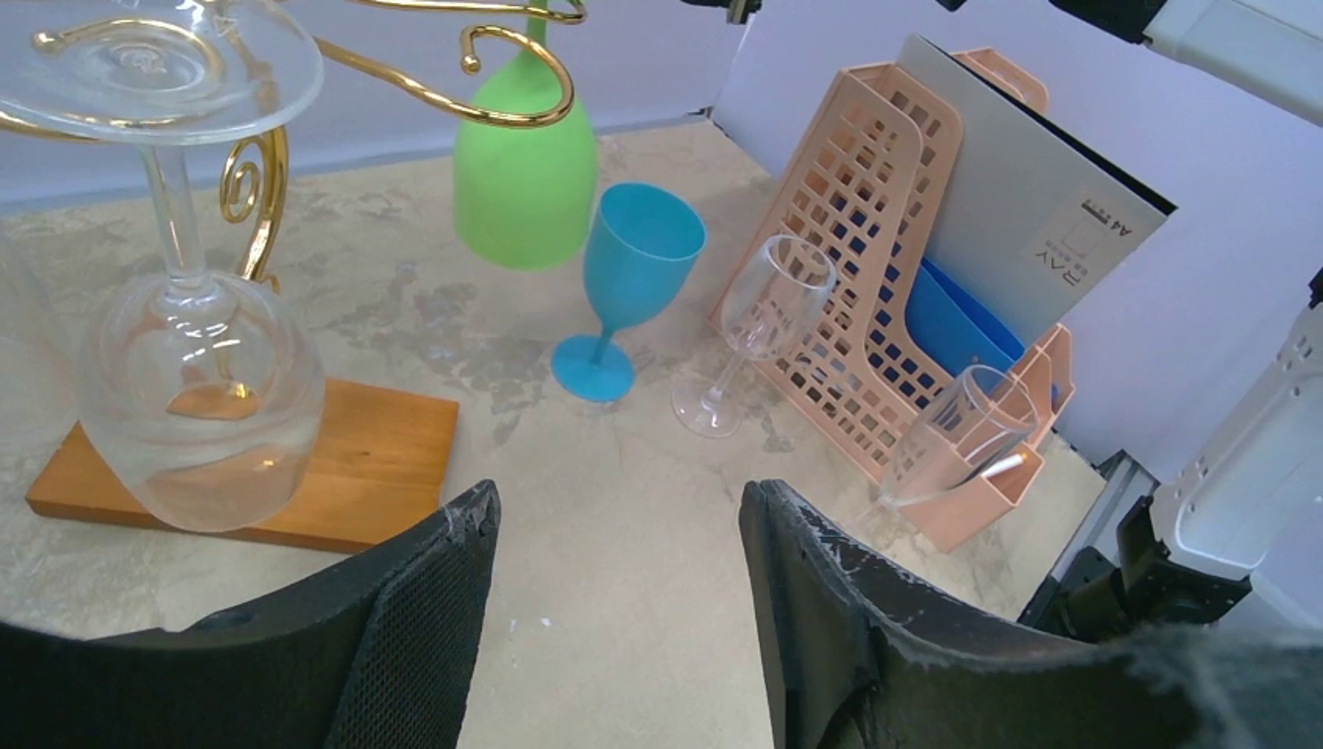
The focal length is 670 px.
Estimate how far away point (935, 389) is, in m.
0.632
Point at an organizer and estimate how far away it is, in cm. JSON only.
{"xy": [861, 191], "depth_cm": 53.0}
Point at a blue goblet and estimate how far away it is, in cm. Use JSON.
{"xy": [621, 273], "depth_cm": 46.4}
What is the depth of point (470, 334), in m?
0.567
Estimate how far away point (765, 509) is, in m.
0.138
